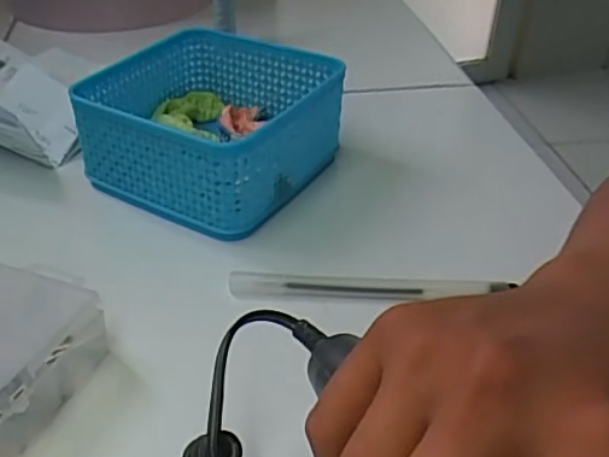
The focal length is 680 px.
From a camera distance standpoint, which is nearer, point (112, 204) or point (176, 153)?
point (176, 153)

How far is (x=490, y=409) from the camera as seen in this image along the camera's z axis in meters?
0.154

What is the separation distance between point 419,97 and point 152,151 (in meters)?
0.240

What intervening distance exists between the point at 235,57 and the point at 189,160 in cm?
14.0

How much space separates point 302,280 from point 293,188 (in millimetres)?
79

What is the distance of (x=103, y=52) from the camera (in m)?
0.655

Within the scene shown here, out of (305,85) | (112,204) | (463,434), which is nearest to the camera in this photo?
(463,434)

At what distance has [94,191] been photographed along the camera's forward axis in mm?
414

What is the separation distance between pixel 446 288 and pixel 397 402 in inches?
7.30

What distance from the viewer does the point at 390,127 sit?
0.491 m

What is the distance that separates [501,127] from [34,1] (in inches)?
22.93

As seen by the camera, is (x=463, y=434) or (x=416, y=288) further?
(x=416, y=288)

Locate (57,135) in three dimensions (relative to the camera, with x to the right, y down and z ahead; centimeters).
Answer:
(-17.1, -6.4, 44.6)

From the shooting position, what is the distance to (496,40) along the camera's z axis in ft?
7.636

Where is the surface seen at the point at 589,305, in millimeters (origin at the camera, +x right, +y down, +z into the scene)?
(78, 22, 202)

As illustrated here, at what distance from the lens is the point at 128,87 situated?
433 mm

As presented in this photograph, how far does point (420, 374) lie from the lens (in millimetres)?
174

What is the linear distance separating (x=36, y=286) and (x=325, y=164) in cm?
21.0

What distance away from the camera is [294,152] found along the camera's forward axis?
0.402 m

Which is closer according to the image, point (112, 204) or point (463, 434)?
point (463, 434)

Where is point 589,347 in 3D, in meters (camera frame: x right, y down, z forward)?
(0.067, 0.029, 0.174)

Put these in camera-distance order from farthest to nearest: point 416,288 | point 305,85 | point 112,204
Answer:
point 305,85
point 112,204
point 416,288

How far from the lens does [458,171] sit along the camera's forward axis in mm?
473
